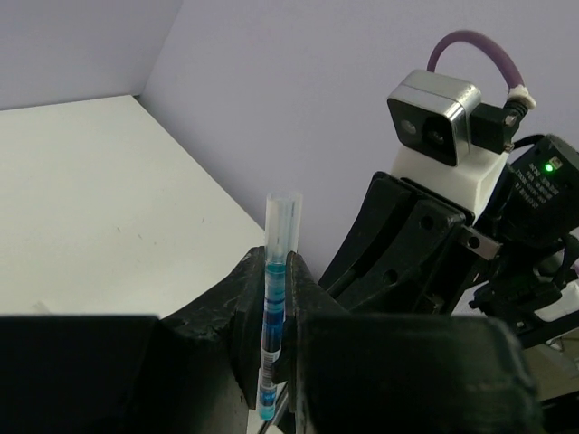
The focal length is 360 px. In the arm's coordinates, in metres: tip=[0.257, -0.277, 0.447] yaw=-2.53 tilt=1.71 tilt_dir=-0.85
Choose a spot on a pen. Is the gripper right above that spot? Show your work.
Pen: at (279, 226)
Where the gripper would land: (275, 259)
Offset right in the picture ≈ -0.009 m
Offset up in the picture ≈ 0.001 m
Picture right, in the arm's axes = (cos(yaw), sin(yaw)) = (cos(-2.53), sin(-2.53)) = (-0.819, -0.574)
Picture up, in the arm's axes = (-sin(yaw), cos(yaw)) = (0.574, -0.819)
Move = offset right * picture right + offset up * picture up = -0.009 * (-0.819, -0.574) + 0.001 * (0.574, -0.819) = (0.008, 0.004) m
New position = tip + move = (0.257, -0.277) + (0.008, 0.004) = (0.265, -0.273) m
Distance to move = sqrt(0.008^2 + 0.004^2) = 0.009 m
Lined up (within 0.02 m)? 0.009 < 0.02, so yes
